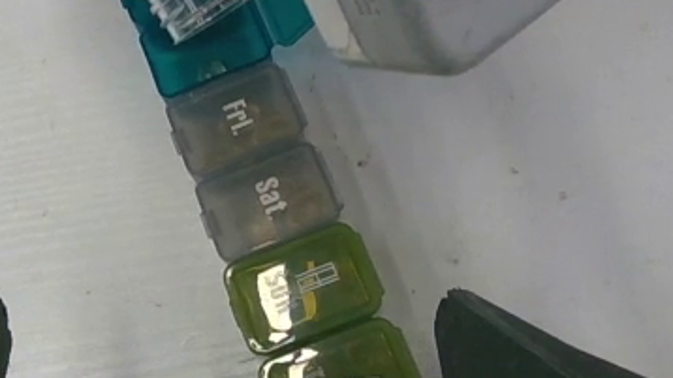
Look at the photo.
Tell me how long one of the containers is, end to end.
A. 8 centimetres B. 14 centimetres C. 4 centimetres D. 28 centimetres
C
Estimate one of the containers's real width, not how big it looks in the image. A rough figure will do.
3 centimetres
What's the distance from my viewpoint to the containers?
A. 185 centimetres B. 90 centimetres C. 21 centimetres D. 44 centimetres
C
